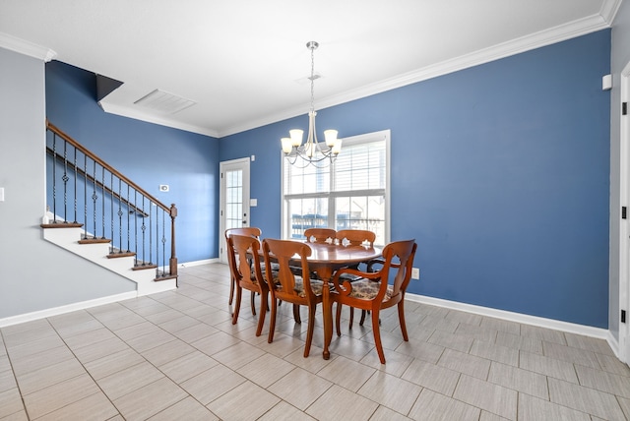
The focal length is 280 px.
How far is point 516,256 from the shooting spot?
9.26 feet

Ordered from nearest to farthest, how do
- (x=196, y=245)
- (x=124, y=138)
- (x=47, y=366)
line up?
(x=47, y=366) → (x=124, y=138) → (x=196, y=245)

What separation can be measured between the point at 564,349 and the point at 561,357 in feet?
0.57

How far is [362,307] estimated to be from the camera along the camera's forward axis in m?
2.13

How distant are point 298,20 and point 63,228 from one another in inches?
128

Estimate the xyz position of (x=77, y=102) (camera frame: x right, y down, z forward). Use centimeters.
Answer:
(-354, -160, 423)

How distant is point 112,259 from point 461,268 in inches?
162

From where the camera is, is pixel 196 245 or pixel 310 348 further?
pixel 196 245

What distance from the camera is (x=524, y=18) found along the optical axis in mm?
2453

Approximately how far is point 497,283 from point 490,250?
0.34m

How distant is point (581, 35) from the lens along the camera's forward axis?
253cm

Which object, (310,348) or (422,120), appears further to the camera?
(422,120)

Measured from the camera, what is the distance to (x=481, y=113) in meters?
3.02

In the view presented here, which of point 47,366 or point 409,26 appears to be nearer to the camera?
point 47,366

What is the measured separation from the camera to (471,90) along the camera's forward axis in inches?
121

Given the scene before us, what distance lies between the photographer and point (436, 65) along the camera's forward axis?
3225mm

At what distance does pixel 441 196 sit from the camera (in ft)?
10.7

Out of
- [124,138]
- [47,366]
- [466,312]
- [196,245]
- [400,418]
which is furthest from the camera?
[196,245]

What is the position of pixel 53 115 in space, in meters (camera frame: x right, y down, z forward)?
(-3.70, -1.34, 4.03)

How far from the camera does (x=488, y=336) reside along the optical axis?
98.7 inches

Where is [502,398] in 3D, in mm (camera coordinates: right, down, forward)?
(1110, 1116, 1686)

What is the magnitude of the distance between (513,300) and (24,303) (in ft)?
16.1

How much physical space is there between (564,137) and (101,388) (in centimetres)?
412
